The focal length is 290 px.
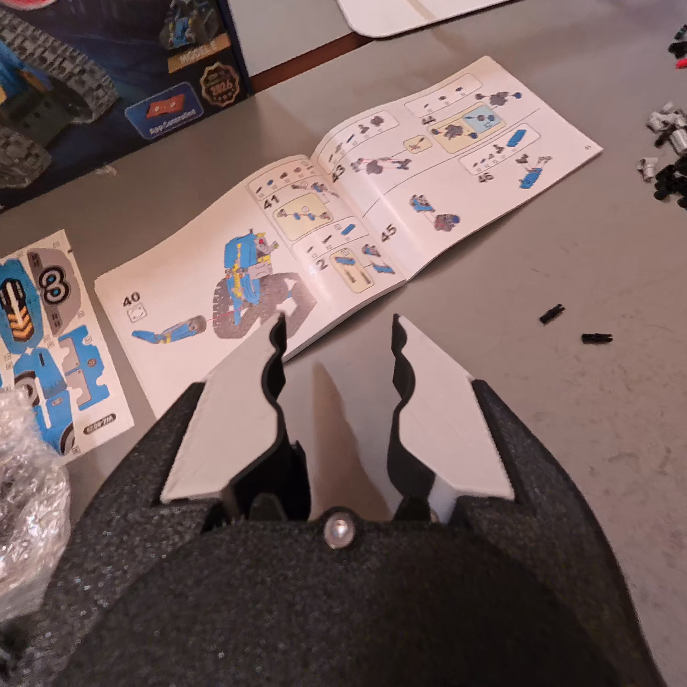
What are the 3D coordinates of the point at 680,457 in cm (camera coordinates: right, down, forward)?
(19.3, 6.5, 16.5)

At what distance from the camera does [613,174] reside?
0.212m

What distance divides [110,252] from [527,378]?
30.6 centimetres

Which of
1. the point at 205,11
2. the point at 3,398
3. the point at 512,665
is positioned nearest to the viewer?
the point at 512,665

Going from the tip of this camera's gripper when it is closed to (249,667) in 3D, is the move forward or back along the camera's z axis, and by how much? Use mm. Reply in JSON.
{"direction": "back", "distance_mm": 115}

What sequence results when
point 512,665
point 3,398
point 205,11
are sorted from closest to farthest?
point 512,665, point 3,398, point 205,11

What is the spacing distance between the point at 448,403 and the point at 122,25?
0.279m

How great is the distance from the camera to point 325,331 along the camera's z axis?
7.29 inches

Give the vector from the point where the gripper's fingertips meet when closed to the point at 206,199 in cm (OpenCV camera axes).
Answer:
(-10.6, -9.7, 7.1)

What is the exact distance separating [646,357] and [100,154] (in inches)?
16.30

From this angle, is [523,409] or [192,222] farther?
[192,222]

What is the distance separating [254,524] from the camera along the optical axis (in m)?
0.052

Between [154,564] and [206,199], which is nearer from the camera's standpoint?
[154,564]

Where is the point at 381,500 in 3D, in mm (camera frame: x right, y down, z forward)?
(22, 91, 168)

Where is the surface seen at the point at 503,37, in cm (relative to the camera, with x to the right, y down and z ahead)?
(13.9, -26.6, 25.0)

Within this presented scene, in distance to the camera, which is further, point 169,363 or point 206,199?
point 206,199

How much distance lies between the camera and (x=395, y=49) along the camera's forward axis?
0.830 feet

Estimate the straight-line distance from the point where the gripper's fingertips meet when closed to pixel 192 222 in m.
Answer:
0.145

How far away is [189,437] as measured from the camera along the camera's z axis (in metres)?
0.073

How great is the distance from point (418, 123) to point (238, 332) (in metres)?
0.207

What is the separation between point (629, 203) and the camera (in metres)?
0.205

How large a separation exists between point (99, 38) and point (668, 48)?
423 mm

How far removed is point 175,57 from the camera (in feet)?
0.652

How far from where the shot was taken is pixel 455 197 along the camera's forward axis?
0.201 meters

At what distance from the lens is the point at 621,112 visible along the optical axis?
0.737 feet

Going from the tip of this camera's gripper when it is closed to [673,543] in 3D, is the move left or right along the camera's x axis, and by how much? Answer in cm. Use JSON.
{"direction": "right", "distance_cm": 17.8}
